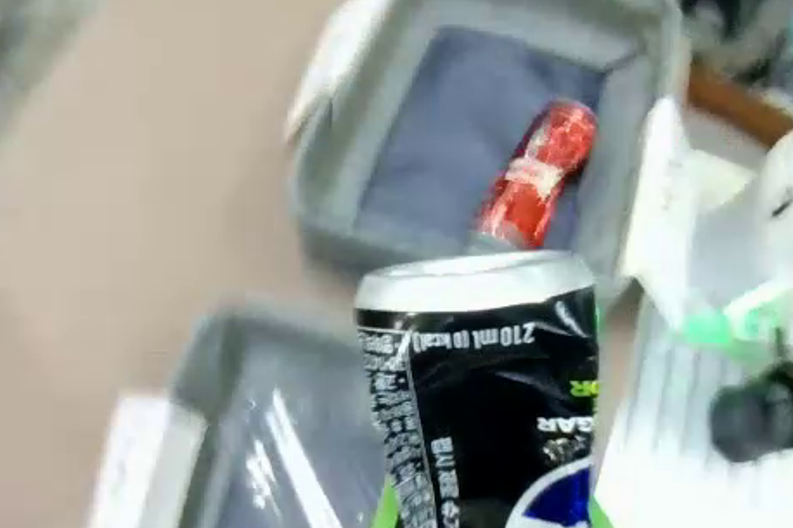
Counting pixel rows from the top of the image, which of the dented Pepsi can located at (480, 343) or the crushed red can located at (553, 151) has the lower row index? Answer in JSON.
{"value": "the crushed red can"}
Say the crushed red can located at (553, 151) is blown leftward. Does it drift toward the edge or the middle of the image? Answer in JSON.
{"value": "the middle"}
